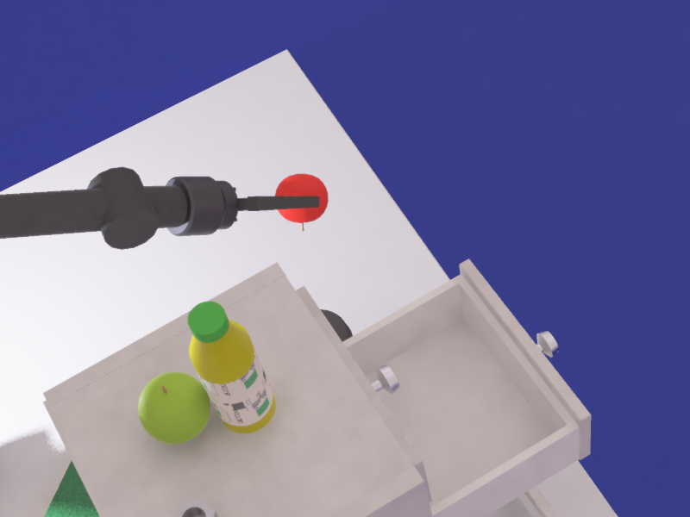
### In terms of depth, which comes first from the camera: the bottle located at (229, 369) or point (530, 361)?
The bottle located at (229, 369)

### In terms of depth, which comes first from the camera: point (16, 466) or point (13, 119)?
Point (16, 466)

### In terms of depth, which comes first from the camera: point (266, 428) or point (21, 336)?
Point (266, 428)

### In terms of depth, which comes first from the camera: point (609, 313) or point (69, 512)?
Point (69, 512)

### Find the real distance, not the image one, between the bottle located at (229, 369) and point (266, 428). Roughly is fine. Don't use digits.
Eleven centimetres

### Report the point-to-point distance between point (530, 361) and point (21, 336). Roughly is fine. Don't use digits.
Eighty-nine centimetres

